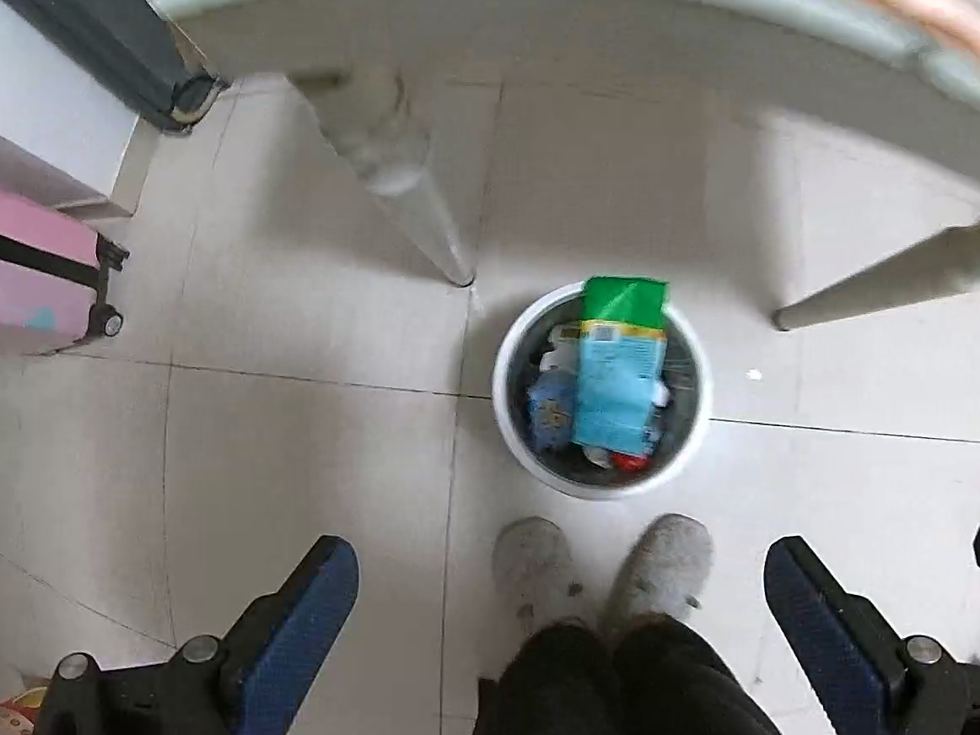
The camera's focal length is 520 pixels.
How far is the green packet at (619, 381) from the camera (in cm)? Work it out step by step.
Real span ≈ 20.1 cm
Edges: (615, 451), (627, 278)
Span in the image = √((627 - 615)² + (451 - 278)²) = 173 px
Depth = focal length · real span / span in the image = 520 · 20.1 / 173 = 60.4 cm
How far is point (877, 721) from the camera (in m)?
0.06
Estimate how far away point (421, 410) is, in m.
0.83
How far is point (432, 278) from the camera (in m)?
0.84
